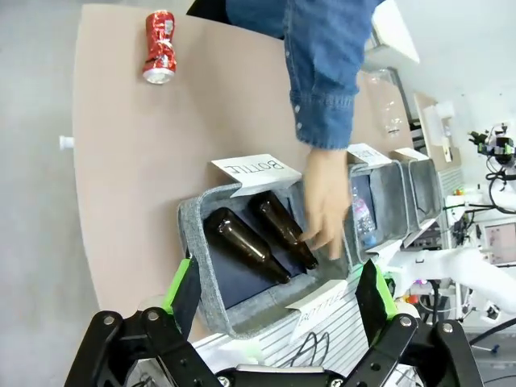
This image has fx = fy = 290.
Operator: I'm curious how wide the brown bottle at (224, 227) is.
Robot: approx. 5.0cm
